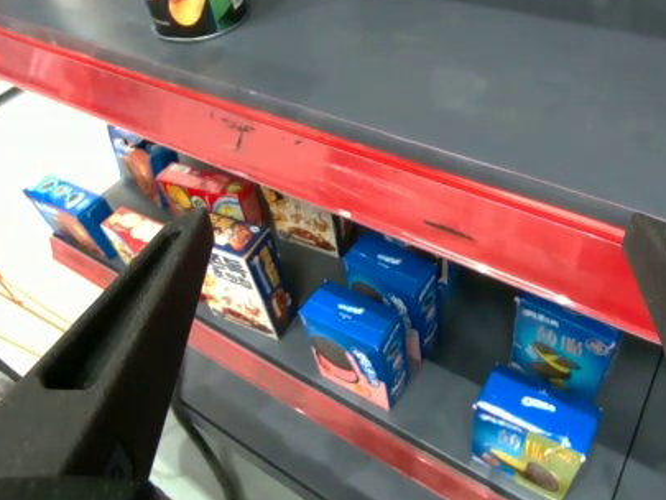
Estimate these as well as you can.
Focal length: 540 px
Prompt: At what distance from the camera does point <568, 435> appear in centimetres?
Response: 42.1

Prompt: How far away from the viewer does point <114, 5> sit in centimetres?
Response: 42.3

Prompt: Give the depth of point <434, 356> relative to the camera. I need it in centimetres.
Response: 61.8

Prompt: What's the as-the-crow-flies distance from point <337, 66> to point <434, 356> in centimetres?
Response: 39.7

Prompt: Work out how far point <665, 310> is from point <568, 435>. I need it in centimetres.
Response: 37.1

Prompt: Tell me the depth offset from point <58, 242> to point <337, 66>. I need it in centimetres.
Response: -51.4

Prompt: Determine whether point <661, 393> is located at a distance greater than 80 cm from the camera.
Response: nope

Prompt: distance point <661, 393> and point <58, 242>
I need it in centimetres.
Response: 82.3

